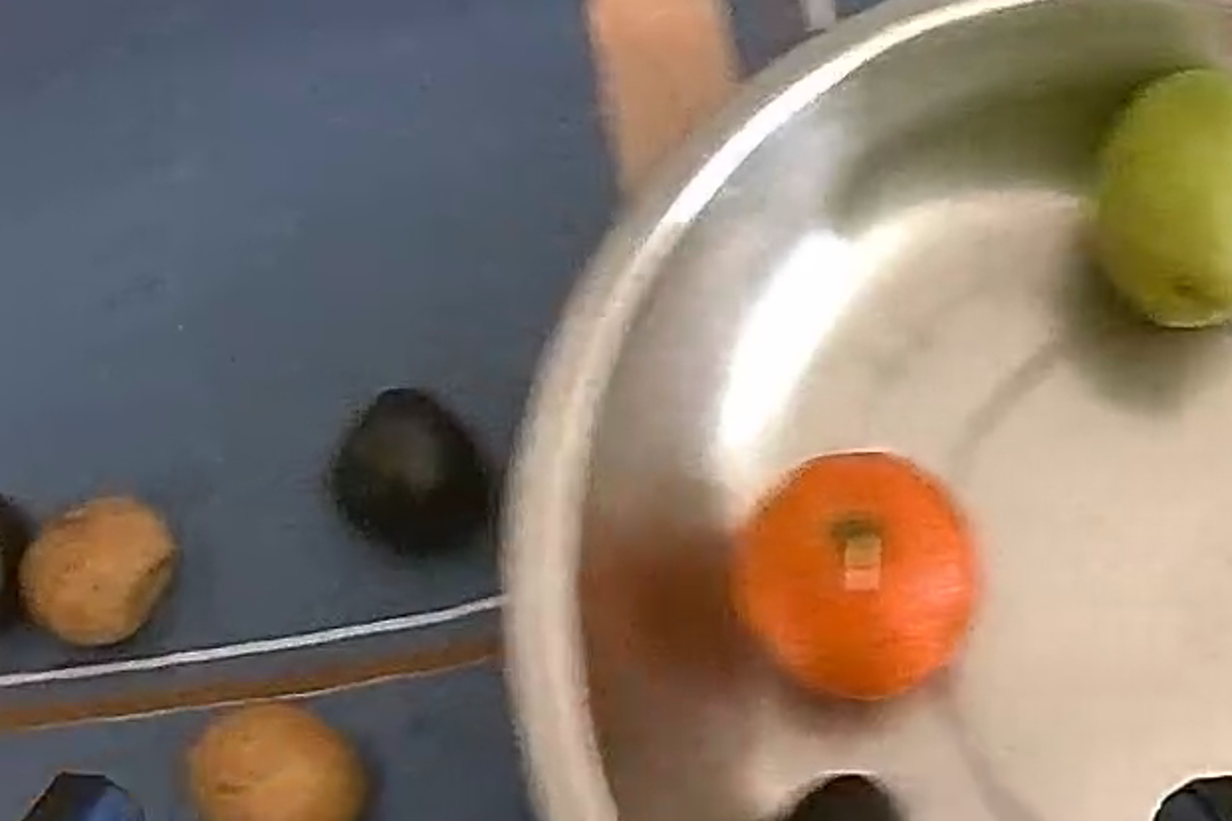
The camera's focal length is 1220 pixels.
[request] What width must the gripper clear to close on the dark fruit at (407, 480)?
[A] 0.03 m
[B] 0.01 m
[reply] A
[request] For the log: distance between the round brown fruit at (274, 784) and the dark fruit at (407, 480)?
[A] 0.05 m
[B] 0.08 m
[reply] A
[request] Estimate the distance from the camera to the round brown fruit at (274, 784).
[A] 0.27 m
[B] 0.10 m
[C] 0.17 m
[D] 0.45 m
[reply] C
[request] Depth reading at the dark fruit at (407, 480)?
[A] 0.19 m
[B] 0.05 m
[C] 0.08 m
[D] 0.13 m
[reply] A
